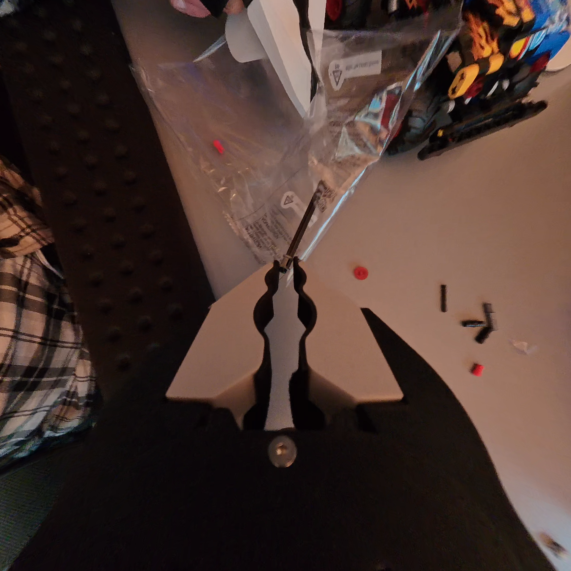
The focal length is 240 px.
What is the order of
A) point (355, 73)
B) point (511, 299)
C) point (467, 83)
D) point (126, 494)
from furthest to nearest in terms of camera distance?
point (511, 299) > point (467, 83) > point (355, 73) > point (126, 494)

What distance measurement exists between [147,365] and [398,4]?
0.893ft

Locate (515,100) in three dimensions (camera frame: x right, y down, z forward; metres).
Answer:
(0.167, -0.135, 0.174)

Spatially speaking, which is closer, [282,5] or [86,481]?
[86,481]

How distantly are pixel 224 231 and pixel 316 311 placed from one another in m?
0.14

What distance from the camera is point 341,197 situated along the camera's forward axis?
0.475 ft

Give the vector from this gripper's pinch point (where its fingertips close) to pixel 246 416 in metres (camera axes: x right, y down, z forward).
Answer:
(-0.031, 0.118, 0.037)

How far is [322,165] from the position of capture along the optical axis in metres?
0.15

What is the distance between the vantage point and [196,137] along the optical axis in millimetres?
209

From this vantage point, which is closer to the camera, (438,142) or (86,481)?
(86,481)

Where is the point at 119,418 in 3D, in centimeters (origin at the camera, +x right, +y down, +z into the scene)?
(-4.0, 3.2, 5.8)

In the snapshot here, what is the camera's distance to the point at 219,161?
20.8cm

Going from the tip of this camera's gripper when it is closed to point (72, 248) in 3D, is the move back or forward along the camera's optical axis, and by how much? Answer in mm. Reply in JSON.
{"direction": "forward", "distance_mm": 27}

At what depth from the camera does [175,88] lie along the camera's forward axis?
211mm

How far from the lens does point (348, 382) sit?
67 mm

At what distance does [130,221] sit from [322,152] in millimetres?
148

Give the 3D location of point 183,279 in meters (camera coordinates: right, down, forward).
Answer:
(-0.077, -0.005, 0.181)

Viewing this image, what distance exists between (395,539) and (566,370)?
284 mm

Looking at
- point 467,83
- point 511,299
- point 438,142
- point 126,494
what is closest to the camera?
point 126,494

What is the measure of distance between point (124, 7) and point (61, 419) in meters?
0.45

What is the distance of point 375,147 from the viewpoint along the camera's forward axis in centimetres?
12.9

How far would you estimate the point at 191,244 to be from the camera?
0.638ft

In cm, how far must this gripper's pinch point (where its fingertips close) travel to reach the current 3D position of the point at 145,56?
23.2

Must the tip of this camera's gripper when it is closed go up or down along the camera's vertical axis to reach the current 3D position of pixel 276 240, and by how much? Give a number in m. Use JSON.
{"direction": "up", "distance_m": 0.020}

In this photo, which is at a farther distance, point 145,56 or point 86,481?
point 145,56

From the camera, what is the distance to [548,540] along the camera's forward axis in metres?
0.20

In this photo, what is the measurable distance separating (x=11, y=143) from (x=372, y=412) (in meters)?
0.47
